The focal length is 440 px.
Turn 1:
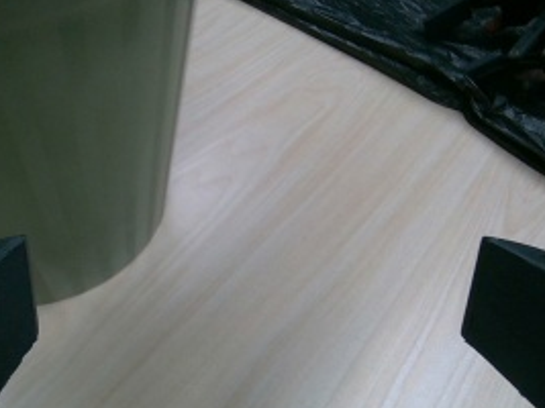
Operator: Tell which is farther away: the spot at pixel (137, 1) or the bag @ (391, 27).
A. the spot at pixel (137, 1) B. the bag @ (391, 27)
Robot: B
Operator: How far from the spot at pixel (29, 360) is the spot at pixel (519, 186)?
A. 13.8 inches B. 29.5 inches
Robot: A
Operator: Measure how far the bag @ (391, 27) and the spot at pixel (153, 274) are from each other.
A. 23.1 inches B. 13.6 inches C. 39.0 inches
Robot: B
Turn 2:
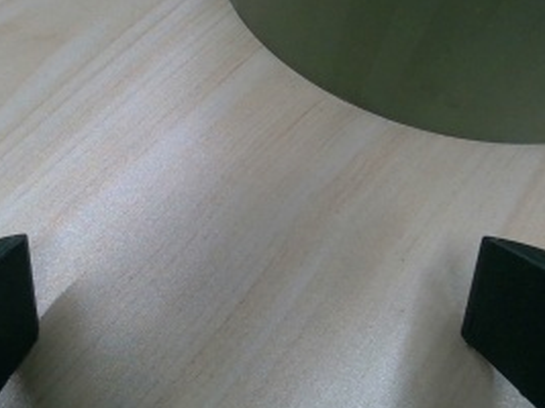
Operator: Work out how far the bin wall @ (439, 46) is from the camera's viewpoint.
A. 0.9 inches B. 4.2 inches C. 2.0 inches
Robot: B
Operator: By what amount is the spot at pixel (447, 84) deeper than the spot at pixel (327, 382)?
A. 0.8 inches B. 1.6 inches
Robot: A
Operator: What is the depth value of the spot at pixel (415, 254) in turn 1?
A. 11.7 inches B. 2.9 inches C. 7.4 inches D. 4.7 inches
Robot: A
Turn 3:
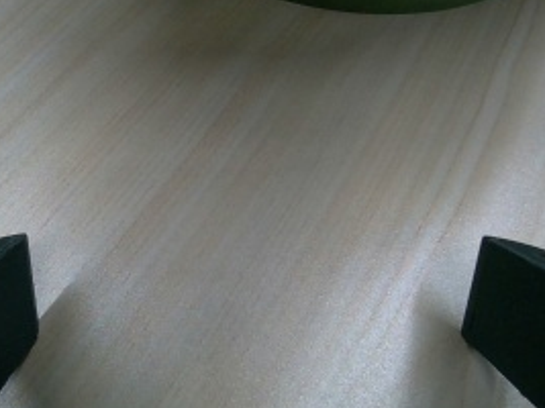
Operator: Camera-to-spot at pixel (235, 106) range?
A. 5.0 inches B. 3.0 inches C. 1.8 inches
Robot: A
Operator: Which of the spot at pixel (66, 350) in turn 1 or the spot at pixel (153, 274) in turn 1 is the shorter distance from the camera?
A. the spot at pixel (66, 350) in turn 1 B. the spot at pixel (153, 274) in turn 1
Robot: A
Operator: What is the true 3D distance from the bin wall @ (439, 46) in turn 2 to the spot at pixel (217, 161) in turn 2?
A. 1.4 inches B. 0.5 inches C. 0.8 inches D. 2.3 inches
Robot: D
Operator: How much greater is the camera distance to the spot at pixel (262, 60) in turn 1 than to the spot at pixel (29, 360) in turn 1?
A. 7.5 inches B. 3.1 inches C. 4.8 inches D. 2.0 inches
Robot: A
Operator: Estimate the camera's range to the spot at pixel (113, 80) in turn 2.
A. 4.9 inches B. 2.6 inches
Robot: A
